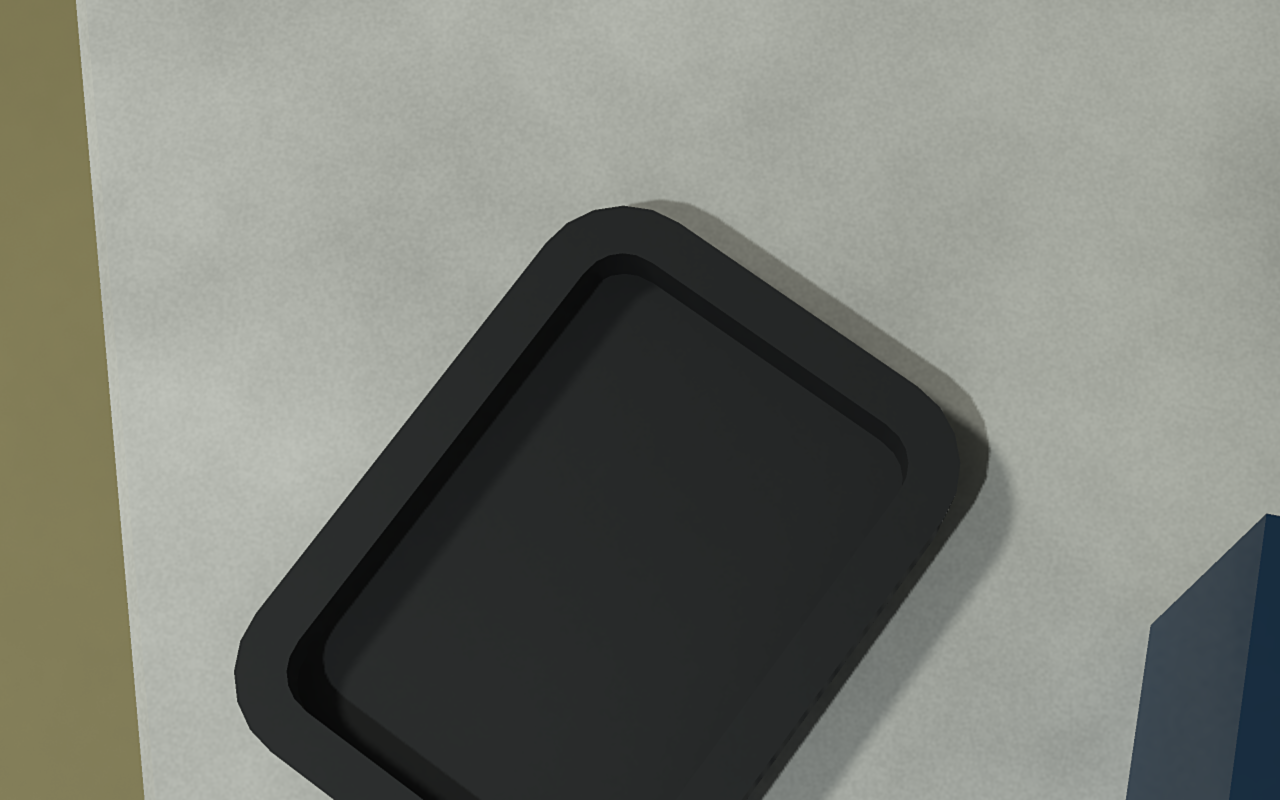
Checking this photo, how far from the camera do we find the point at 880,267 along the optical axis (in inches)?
14.73

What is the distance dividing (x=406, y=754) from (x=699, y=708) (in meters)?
0.043

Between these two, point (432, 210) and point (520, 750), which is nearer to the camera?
point (520, 750)

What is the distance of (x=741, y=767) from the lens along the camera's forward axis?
1.120 ft

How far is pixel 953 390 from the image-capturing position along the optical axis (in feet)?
1.209

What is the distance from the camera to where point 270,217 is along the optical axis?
1.241 ft

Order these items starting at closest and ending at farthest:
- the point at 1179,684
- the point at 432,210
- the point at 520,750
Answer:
the point at 1179,684
the point at 520,750
the point at 432,210

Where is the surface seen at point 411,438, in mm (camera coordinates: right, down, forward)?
(-33, 6, 355)

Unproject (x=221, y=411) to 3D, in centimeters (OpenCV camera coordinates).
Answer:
(-6.4, 0.2, 37.0)

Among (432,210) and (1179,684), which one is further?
(432,210)

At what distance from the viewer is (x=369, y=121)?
0.382 metres

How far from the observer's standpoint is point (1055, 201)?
1.235 ft

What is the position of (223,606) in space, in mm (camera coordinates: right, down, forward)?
(-62, 31, 362)

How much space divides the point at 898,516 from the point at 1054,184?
6.3 cm

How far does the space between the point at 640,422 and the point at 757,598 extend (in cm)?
3.2

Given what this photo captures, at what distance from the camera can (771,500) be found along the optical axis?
36.2cm

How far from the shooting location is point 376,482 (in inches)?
13.91

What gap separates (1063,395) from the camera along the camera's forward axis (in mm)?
368

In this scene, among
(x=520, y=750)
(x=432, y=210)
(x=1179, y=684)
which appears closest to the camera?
(x=1179, y=684)

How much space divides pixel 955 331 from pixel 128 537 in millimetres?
129

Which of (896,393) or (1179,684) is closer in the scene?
(1179,684)

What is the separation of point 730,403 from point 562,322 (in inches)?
1.12

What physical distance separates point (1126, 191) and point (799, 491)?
7.1cm
